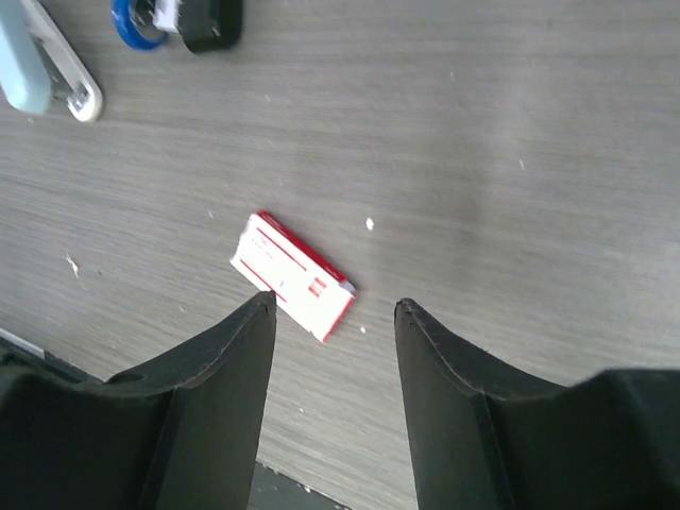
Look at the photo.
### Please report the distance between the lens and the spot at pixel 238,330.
about 10.6 cm

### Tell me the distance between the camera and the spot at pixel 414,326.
about 11.2 cm

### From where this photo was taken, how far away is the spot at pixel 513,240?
about 19.8 cm

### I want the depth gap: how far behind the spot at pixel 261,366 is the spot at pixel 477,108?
about 6.8 cm

